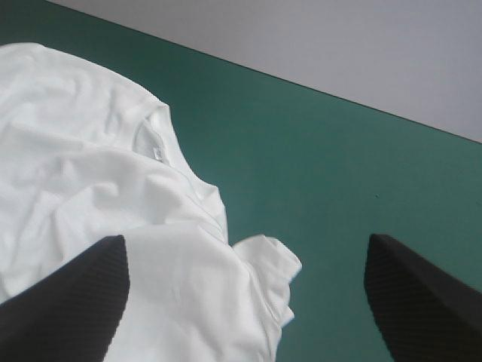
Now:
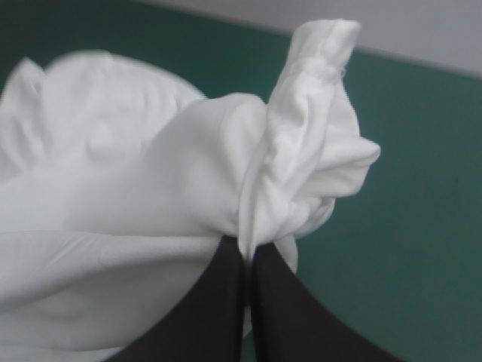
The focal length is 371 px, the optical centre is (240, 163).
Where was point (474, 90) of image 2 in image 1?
[389, 130]
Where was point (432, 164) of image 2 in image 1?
[355, 190]
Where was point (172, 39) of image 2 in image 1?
[121, 53]
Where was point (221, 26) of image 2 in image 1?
[171, 47]
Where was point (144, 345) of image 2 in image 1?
on the gripper
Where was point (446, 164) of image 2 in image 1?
[366, 192]
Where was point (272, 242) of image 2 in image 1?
on the gripper
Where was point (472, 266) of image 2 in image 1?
hidden
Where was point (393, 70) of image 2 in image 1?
[325, 106]
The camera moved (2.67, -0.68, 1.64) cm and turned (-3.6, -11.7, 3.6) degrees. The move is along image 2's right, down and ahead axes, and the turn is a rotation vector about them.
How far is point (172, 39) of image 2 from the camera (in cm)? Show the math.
In image 1: (121, 53)
Lens distortion: small
With the camera's turn undone = (121, 53) rotated by (3.6, 11.7, -3.6) degrees = (192, 38)
Disparity in x = 192 - 172 = 20 px
Pixels from centre = 192 - 240 = -48 px
Depth = (focal length * move right - pixels from centre * move ahead) / disparity = (371 * 2.67 - (-48) * 1.64) / 20 = (990.57 - (-78.72)) / 20 = 1069.29 / 20 = 53.5 cm
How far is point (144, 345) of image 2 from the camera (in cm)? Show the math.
In image 1: it moves with the camera, so can't triangulate
Depth by eye ≈ 6.4 cm
